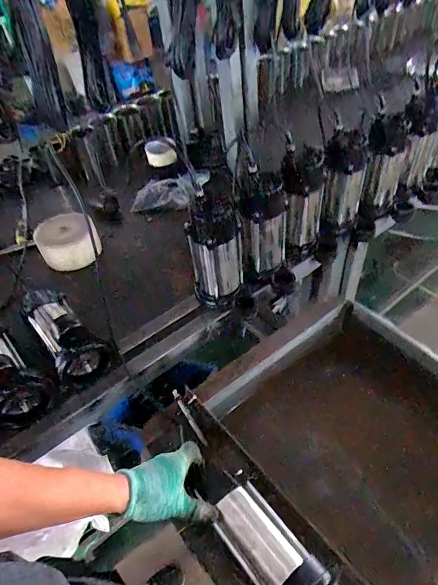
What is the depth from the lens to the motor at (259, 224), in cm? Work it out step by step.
Opposite edges: (259, 172), (263, 275)
Physical size across the view ≈ 22.8 cm
Apparent size = √((263 − 259)² + (275 − 172)²) = 103 px
Focal length ≈ 390 px
Depth = focal length × physical size / apparent size = 390 × 22.8 / 103 = 86.3 cm
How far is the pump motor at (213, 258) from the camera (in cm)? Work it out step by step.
Opposite edges: (204, 195), (224, 305)
Physical size across the view ≈ 24.6 cm
Apparent size = √((224 − 204)² + (305 − 195)²) = 112 px
Depth = focal length × physical size / apparent size = 390 × 24.6 / 112 = 85.7 cm
